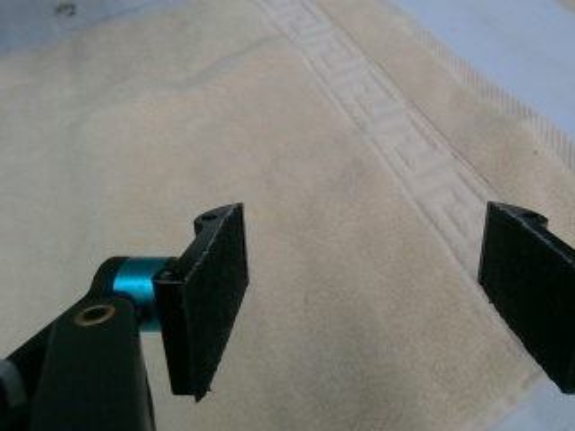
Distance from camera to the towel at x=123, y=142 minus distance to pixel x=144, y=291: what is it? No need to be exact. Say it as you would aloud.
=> Seventeen centimetres.
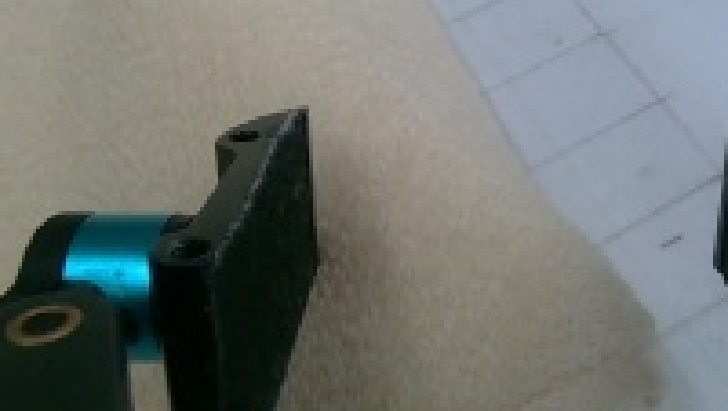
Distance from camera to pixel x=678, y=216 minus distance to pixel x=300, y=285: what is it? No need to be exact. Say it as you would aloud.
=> Four centimetres.
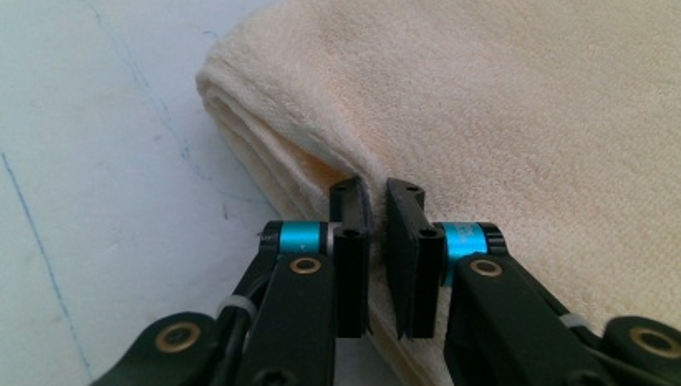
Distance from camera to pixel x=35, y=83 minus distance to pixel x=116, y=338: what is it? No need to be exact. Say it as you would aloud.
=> Four centimetres.
